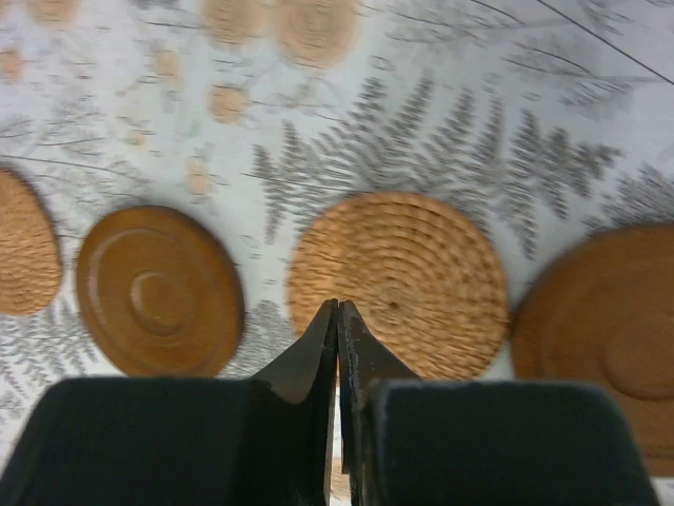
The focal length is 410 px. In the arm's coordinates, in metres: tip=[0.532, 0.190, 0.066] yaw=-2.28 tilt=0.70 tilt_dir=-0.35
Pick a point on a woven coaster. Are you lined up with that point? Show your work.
Woven coaster: at (400, 283)
Where the gripper would land if lowered straight down: (369, 275)
Offset right in the image: about 0.015 m
Offset up in the image: about -0.003 m
Image right, in the arm's axes = (cos(yaw), sin(yaw)) = (cos(-2.28), sin(-2.28)) = (-0.651, -0.759)
Image up, in the arm's axes = (-sin(yaw), cos(yaw)) = (0.759, -0.651)
Move = offset right * image right + offset up * image up = 0.015 * (-0.651, -0.759) + (-0.003) * (0.759, -0.651) = (-0.012, -0.009) m
Goal = tip + move = (0.532, 0.190) + (-0.012, -0.009) = (0.520, 0.181) m
Length of the move = sqrt((-0.012)^2 + (-0.009)^2) = 0.015 m
Lined up (within 0.02 m)? 0.015 < 0.02, so yes
